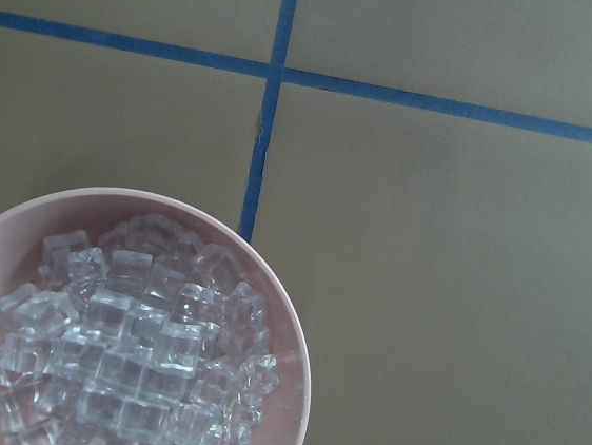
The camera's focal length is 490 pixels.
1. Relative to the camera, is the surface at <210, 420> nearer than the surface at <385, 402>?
yes
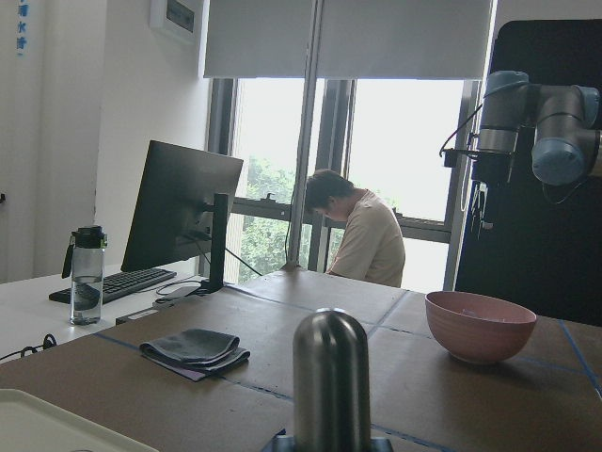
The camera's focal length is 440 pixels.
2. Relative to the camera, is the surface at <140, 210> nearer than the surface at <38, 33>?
yes
